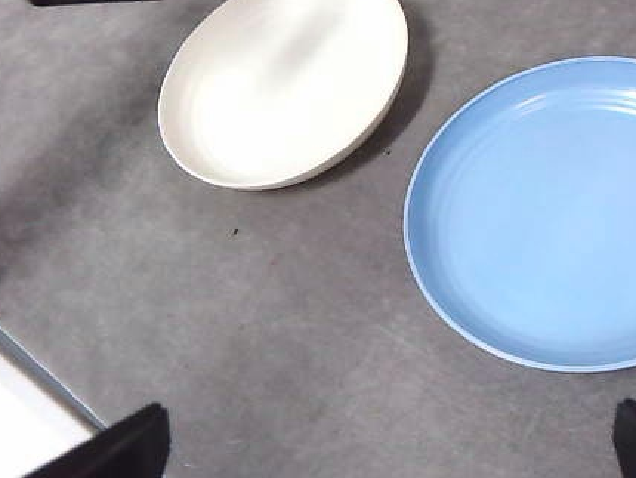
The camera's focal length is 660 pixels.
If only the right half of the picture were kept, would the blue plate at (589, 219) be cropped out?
no
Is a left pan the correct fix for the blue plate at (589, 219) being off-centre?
no
